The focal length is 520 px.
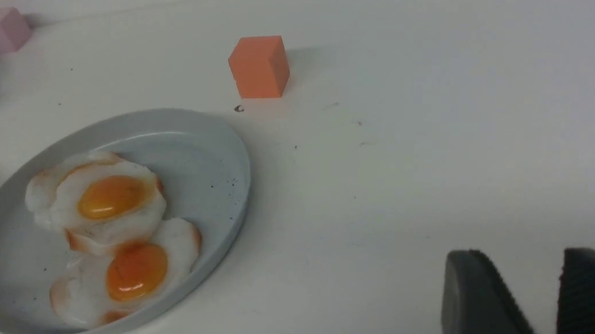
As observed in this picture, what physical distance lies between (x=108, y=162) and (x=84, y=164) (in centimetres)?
1.9

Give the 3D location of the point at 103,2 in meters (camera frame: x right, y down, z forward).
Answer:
(-0.217, -0.185, 0.593)

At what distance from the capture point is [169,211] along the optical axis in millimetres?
348

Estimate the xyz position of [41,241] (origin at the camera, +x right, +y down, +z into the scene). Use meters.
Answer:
(-0.169, 0.050, 0.352)

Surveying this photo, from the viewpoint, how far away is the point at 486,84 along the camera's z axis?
374mm

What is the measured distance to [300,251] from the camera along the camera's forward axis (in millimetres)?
305

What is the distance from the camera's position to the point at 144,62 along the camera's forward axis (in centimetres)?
50.0

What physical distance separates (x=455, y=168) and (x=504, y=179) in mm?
30

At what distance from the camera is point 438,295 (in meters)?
0.266

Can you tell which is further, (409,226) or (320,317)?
(409,226)

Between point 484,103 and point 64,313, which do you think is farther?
point 484,103

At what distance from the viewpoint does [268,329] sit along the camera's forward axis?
0.274 m

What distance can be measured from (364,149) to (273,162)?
0.064 meters

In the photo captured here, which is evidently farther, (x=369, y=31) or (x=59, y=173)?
(x=369, y=31)

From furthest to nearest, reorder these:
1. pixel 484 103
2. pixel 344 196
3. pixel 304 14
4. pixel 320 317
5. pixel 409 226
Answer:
pixel 304 14
pixel 484 103
pixel 344 196
pixel 409 226
pixel 320 317

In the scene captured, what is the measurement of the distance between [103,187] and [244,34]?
0.221 meters

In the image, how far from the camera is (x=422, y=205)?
0.309m

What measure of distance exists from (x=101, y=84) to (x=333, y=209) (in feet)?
0.923

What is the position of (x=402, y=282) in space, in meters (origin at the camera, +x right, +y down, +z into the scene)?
(0.056, 0.061, 0.276)

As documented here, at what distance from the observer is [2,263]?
1.127 feet

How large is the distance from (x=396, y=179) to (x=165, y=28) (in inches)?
12.79

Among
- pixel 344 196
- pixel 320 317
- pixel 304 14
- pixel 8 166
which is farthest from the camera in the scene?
pixel 304 14

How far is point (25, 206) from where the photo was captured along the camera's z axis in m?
0.377
